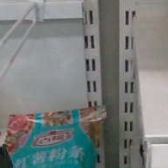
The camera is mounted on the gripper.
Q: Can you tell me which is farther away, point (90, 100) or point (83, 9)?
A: point (90, 100)
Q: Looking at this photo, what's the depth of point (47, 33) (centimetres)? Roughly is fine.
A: 64
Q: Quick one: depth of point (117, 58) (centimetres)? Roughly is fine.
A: 69
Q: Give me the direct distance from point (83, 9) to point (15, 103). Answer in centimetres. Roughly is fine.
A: 25
